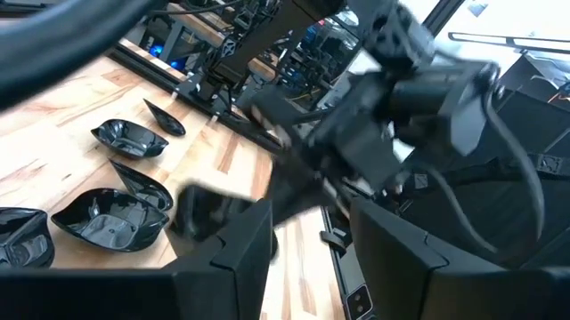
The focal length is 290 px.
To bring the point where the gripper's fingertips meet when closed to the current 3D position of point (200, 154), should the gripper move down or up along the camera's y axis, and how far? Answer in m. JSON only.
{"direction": "up", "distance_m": 0.036}

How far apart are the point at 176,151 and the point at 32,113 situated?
20.2 centimetres

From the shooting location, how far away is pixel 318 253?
0.522 m

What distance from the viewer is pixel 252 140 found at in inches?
29.54

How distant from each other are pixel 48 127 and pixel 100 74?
0.773 ft

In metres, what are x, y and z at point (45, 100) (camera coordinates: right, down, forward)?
(-0.358, -0.094, 0.424)

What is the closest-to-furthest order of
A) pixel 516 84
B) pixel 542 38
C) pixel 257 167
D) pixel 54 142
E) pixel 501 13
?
1. pixel 54 142
2. pixel 257 167
3. pixel 542 38
4. pixel 501 13
5. pixel 516 84

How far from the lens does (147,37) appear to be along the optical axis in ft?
7.944

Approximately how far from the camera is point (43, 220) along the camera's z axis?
0.856ft

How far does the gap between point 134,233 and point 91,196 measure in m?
0.061

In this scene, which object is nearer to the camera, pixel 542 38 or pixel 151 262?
pixel 151 262

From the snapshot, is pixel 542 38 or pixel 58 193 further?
pixel 542 38

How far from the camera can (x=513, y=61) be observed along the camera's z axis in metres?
3.449

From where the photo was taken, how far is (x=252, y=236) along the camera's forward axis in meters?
0.073

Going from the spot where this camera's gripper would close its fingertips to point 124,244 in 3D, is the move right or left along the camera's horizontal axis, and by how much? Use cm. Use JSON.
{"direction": "left", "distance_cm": 17.6}

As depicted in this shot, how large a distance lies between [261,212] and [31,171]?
36.1cm

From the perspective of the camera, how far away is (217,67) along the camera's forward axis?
67.2 centimetres

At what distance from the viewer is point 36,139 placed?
1.176 ft

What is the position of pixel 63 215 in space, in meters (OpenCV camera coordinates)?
(-0.220, 0.052, 0.281)

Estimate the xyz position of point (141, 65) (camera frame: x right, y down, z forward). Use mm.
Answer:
(-353, -237, 693)

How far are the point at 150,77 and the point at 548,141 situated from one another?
2.174 metres

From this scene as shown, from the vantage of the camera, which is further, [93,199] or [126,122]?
[126,122]

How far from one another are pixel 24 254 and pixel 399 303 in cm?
29.5

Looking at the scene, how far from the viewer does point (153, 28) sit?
2421 mm

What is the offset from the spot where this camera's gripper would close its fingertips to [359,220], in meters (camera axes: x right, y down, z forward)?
(0.014, 0.000, -0.014)

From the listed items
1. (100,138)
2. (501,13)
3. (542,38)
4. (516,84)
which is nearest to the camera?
(100,138)

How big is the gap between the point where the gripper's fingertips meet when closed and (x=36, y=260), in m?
0.264
